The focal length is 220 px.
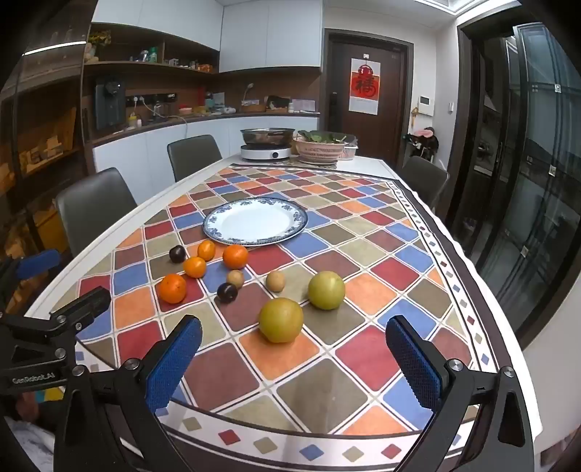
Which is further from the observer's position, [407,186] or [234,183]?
[407,186]

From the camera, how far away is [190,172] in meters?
0.977

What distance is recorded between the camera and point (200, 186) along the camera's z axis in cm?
66.4

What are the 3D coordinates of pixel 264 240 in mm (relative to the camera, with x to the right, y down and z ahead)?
(-51, -17, 387)

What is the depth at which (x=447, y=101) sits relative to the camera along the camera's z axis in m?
1.372

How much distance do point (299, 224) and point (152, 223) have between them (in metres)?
0.348

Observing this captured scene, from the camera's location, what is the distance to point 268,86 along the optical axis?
6.171 ft

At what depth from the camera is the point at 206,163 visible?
1070mm

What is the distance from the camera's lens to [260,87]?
1893 mm

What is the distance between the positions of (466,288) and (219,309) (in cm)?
40.3

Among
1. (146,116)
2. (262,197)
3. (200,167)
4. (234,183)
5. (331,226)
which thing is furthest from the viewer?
(146,116)

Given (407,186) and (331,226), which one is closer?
(331,226)

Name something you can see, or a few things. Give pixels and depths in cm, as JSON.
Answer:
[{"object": "counter", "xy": [367, 253], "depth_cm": 38.2}]

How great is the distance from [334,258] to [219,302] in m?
0.194

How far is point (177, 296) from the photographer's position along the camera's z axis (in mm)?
258

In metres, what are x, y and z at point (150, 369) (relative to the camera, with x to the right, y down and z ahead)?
(-0.052, 0.043, 0.060)

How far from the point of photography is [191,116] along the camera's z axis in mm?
1507

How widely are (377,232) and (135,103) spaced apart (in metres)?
1.821
